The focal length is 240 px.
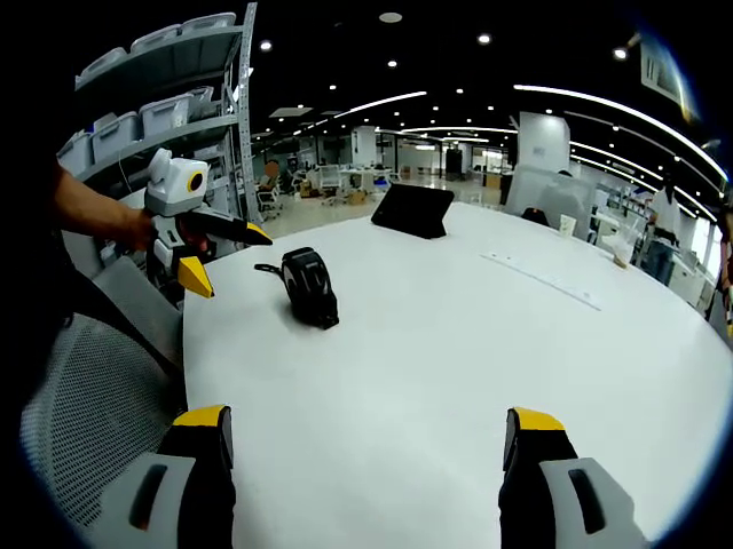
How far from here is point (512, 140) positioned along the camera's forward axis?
403.1 cm

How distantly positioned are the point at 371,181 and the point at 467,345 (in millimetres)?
4528

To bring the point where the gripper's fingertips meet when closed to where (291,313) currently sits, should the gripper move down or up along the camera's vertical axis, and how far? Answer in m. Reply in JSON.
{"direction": "up", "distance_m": 0.027}

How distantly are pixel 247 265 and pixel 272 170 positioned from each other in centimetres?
503.8

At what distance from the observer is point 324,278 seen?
29.5 cm

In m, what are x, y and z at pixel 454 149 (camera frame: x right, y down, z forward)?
(1.929, -3.242, 4.682)

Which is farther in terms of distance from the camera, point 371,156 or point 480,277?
point 371,156

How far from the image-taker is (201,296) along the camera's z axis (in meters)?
0.380

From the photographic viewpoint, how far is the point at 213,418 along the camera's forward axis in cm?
8.2

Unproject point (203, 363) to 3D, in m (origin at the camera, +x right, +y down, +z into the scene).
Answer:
(-0.210, 0.092, 0.242)

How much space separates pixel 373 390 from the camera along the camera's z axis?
21.7cm

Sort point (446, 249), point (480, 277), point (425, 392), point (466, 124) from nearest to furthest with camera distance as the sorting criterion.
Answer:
point (425, 392), point (480, 277), point (446, 249), point (466, 124)

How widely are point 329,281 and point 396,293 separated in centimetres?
11.2

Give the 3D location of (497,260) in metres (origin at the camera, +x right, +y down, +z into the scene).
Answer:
(0.271, -0.063, 0.465)

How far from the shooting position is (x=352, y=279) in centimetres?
40.4

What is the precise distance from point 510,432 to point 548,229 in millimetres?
929

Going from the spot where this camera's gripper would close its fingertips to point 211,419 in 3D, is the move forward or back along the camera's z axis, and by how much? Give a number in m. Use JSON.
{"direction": "back", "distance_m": 0.044}

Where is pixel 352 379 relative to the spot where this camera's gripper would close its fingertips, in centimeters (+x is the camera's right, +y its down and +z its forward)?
(-2.2, 2.8, 10.4)

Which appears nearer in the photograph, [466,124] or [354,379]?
[354,379]

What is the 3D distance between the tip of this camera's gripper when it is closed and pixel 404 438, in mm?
81

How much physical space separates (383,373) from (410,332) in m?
0.071

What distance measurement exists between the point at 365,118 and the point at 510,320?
612.6 centimetres

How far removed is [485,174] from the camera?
15.062 ft

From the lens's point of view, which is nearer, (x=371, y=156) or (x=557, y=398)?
(x=557, y=398)

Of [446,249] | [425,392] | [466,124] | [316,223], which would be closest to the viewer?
[425,392]

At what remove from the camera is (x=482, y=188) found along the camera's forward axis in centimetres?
456.2

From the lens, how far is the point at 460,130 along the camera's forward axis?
15.086 feet
